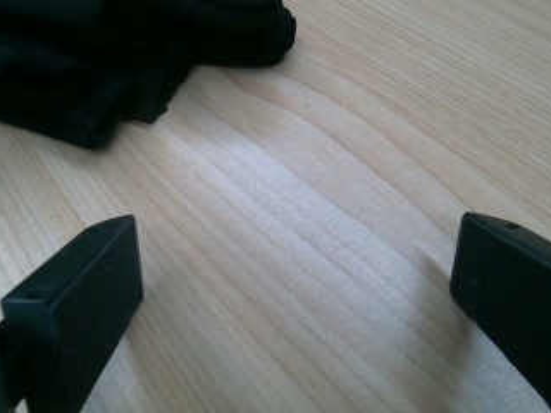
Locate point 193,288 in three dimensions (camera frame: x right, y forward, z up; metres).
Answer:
(-0.022, 0.100, -0.022)

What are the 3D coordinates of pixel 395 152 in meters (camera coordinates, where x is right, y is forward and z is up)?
(0.039, 0.124, 0.018)

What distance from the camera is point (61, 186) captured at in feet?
0.37

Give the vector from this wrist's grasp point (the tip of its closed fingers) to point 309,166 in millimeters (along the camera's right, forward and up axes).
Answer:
(6, 8, 19)

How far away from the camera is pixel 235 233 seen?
0.356ft

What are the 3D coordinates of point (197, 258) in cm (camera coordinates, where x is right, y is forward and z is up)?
(-2.2, 10.4, -1.5)

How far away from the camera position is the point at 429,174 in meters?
0.12

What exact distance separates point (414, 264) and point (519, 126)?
67 millimetres

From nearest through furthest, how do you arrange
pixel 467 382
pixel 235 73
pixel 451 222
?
pixel 467 382, pixel 451 222, pixel 235 73

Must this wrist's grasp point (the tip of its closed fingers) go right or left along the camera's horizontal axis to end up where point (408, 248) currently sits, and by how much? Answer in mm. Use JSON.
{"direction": "right", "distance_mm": 33}

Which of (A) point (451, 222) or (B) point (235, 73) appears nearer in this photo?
(A) point (451, 222)

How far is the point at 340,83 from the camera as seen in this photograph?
0.452 ft

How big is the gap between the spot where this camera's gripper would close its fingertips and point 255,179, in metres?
0.02

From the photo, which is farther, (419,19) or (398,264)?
(419,19)

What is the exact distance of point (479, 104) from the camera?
13.5 cm

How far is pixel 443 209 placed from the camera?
0.11m

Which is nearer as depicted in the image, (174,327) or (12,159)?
(174,327)

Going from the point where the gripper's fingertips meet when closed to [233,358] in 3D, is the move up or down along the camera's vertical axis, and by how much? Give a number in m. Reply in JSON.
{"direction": "down", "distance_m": 0.031}

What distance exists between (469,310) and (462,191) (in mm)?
40

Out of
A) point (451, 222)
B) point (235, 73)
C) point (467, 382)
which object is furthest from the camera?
point (235, 73)

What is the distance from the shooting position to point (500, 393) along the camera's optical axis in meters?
0.09

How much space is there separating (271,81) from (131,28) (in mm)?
50

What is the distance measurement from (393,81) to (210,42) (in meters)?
0.07

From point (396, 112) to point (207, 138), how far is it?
6.6 centimetres

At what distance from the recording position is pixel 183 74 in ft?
0.44

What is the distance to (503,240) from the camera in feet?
0.24
